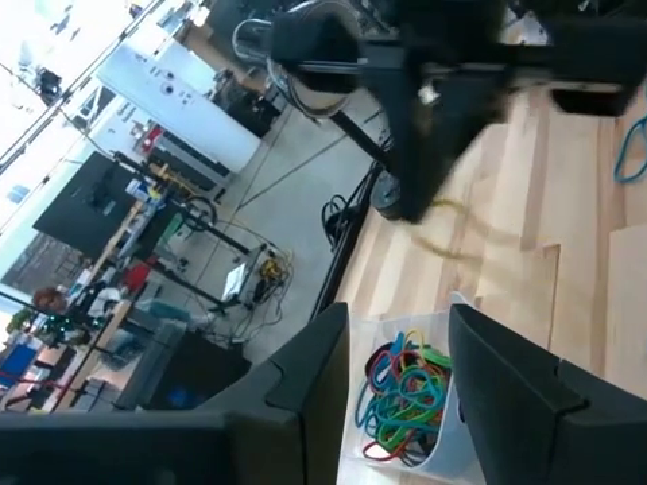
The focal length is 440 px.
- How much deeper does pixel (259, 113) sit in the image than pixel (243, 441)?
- about 534 centimeters
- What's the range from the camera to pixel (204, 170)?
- about 511 centimeters
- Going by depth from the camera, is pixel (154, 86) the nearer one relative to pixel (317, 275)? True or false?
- false
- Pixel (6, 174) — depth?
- about 422 centimeters
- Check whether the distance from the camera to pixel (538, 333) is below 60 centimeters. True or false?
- true
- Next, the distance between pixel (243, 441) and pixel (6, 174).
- about 512 centimeters
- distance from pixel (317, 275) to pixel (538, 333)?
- about 254 centimeters
